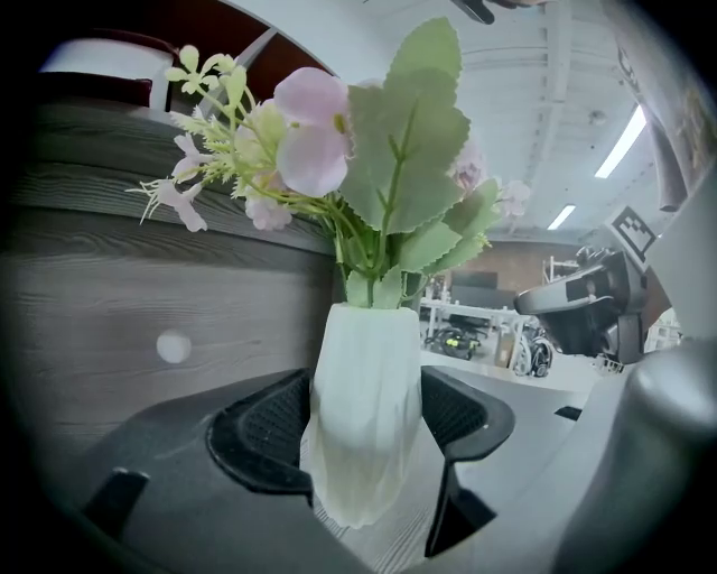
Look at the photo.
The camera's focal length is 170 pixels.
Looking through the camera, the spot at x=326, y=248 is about 1.2 feet away.
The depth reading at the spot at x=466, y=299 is 6.4 feet.
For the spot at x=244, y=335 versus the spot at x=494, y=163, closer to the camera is the spot at x=244, y=335.
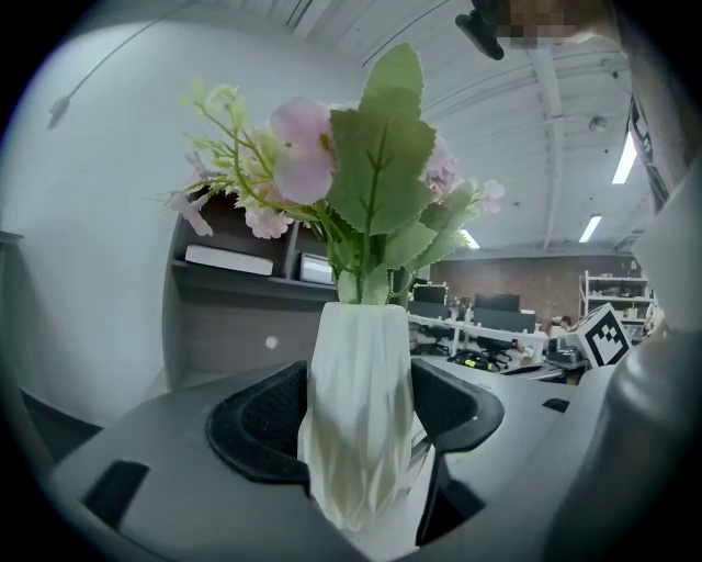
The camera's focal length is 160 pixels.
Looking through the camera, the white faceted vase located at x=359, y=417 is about 0.2 feet away.
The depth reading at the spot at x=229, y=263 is 1.1 feet.
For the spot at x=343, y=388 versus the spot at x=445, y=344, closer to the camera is the spot at x=343, y=388.
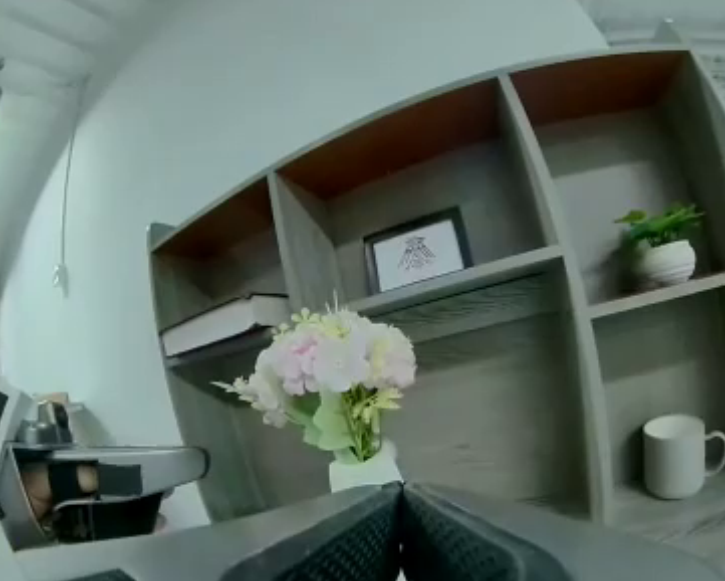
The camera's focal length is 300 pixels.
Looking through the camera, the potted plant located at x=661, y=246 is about 0.8 feet away.
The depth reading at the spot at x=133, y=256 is 1.8 feet.
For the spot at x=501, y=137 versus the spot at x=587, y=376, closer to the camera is the spot at x=587, y=376.
